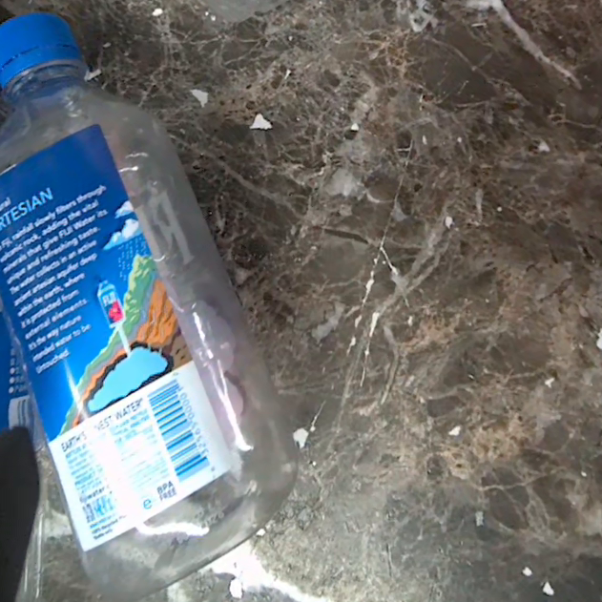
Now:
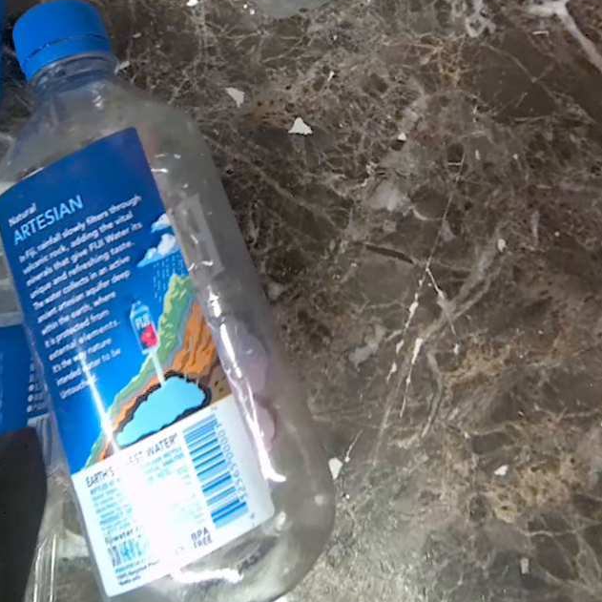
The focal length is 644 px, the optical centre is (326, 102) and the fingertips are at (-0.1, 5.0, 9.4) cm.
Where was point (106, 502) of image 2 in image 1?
[79, 464]
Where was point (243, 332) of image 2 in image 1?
[213, 316]
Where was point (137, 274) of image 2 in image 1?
[104, 256]
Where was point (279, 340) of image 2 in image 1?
[245, 321]
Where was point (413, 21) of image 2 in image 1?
[362, 20]
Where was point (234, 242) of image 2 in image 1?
[201, 233]
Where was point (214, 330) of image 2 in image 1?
[181, 310]
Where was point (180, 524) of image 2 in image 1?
[147, 479]
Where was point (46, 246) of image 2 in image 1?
[20, 236]
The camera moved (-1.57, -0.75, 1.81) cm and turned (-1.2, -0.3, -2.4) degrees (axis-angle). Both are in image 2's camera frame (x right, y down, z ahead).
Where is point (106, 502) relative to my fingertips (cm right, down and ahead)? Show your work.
In image 1: (79, 464)
Lens distortion: small
With the camera's turn undone = (79, 464) rotated by (1.2, 0.3, 2.4) degrees = (71, 435)
Shift in y = 435 - 502 = -67 px
Pixels from centre = 435 - 102 = 333 px
Depth = (focal length * move down - pixels from centre * move ahead) / shift = (644 * (-0.75) - 333 * 1.81) / (-67) = (-483 - 602.73) / (-67) = -1085.73 / (-67) = 16.2 cm
Right of the camera: about -5.6 cm
Down from the camera: about 9.4 cm
From the fingertips = (right, down, depth) - fingertips = (-5.6, 9.4, 16.2) - (-0.1, 5.0, 9.4) = (-5.5, 4.4, 6.8) cm
Would the fingertips close on that exact spot? no
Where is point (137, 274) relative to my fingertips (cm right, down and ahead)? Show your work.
In image 1: (104, 256)
Lens distortion: small
With the camera's turn undone = (104, 256) rotated by (1.2, 0.3, 2.4) degrees = (103, 232)
Shift in y = 232 - 274 = -42 px
Pixels from centre = 232 - 102 = 130 px
Depth = (focal length * move down - pixels from centre * move ahead) / shift = (644 * (-0.75) - 130 * 1.81) / (-42) = (-483 - 235.3) / (-42) = -718.3 / (-42) = 17.1 cm
Right of the camera: about -5.0 cm
Down from the camera: about 4.3 cm
From the fingertips = (right, down, depth) - fingertips = (-5.0, 4.3, 17.1) - (-0.1, 5.0, 9.4) = (-4.9, -0.7, 7.7) cm
Would the fingertips close on that exact spot? no
